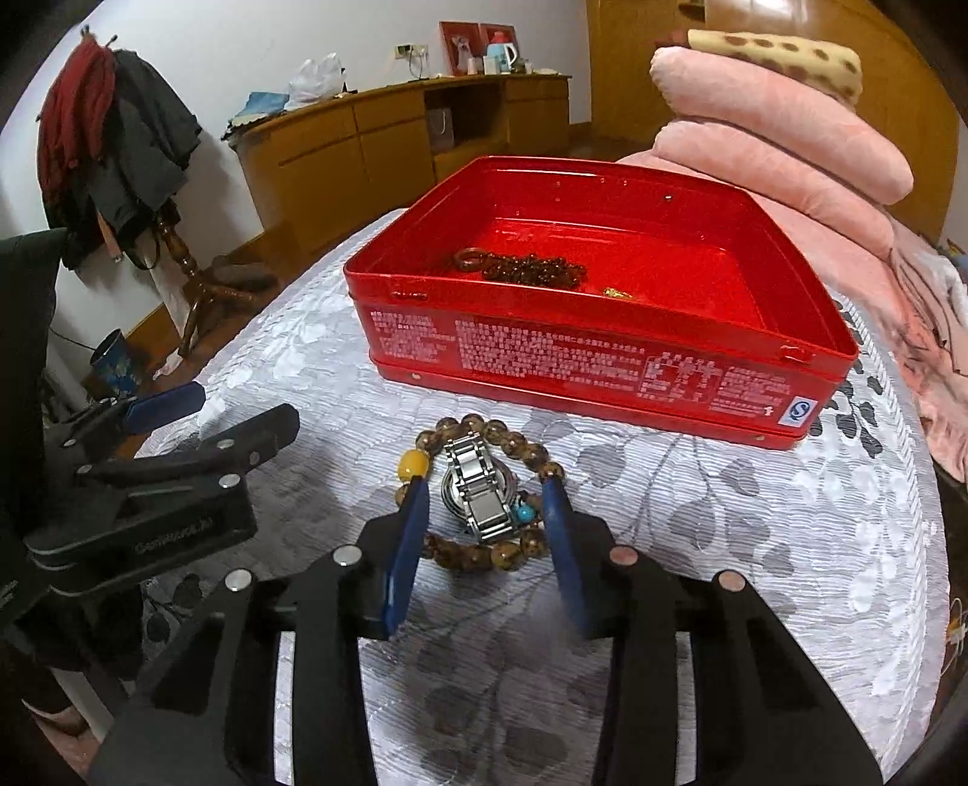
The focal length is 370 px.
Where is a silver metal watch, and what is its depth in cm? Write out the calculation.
Pixel: (478, 487)
Edges: (452, 511), (506, 466)
Span in the image = √((506 − 452)² + (511 − 466)²) = 70 px
Physical span ≈ 2.9 cm
Depth = focal length × physical span ÷ span in the image = 370 × 2.9 ÷ 70 = 15.3 cm
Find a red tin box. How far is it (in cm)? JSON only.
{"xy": [731, 342], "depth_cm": 11.8}
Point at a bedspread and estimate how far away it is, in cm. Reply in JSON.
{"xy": [485, 688], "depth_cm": 10.1}
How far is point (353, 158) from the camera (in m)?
1.239
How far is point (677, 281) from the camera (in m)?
0.250
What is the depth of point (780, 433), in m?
0.139
